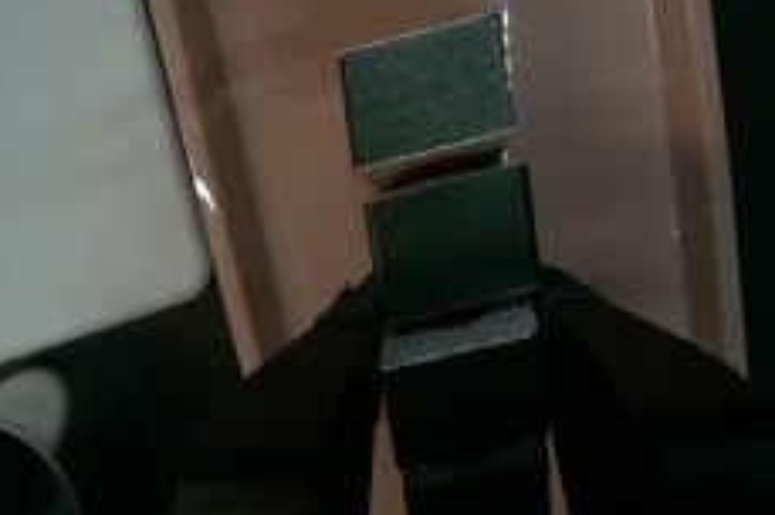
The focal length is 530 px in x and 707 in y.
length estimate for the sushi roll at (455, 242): 0.032 meters
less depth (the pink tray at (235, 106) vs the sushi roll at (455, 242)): the sushi roll
